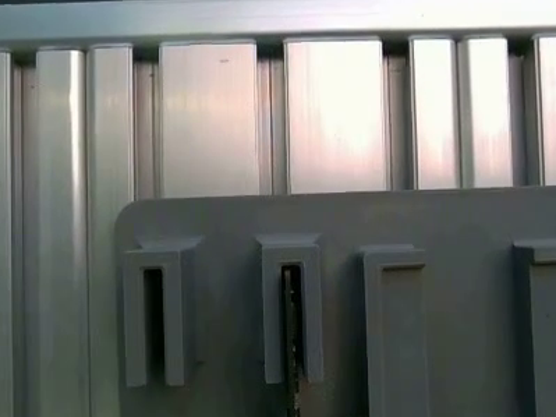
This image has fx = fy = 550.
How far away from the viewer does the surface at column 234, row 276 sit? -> 6.5 in
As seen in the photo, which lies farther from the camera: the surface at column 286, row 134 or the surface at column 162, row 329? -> The surface at column 286, row 134
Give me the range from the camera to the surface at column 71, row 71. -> 6.8 in
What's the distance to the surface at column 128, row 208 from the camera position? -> 6.6 in
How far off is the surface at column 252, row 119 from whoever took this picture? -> 6.8 in
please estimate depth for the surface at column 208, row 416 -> 6.5 in
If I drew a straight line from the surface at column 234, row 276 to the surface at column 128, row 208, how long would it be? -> 1.5 in
